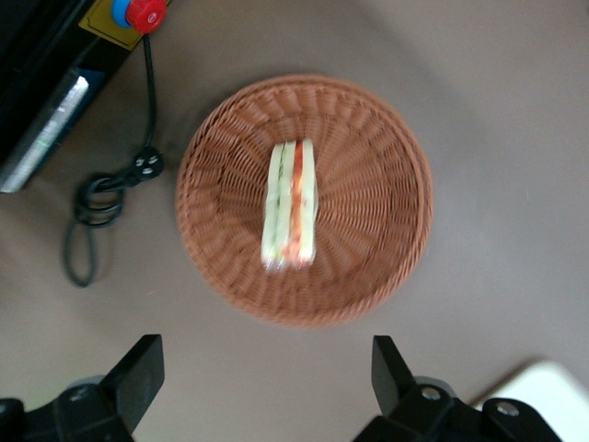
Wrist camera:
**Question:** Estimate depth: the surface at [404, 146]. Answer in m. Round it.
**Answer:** 0.39 m.

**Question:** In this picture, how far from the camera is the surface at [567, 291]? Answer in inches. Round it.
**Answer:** 19 in.

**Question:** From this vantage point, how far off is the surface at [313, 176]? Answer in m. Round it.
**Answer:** 0.38 m.

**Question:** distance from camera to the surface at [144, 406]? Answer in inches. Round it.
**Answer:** 5 in.

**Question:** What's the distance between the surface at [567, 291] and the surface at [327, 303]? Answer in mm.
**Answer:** 325 mm.

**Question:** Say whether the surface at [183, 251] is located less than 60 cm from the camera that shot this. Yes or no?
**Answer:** Yes.

